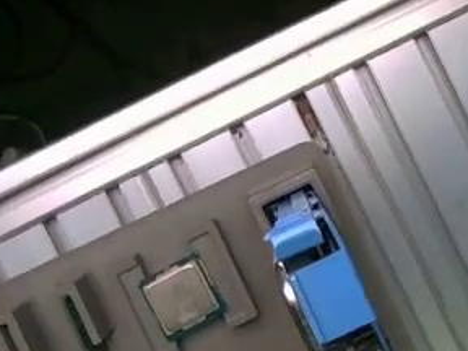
How far away does the processor chip sit from the point where this was shot? Answer in millimeters. Tell me briefly. Answer: 349 millimetres, roughly.
What does the processor chip measure across? Answer in millimeters. Tell me briefly. Answer: About 33 millimetres.
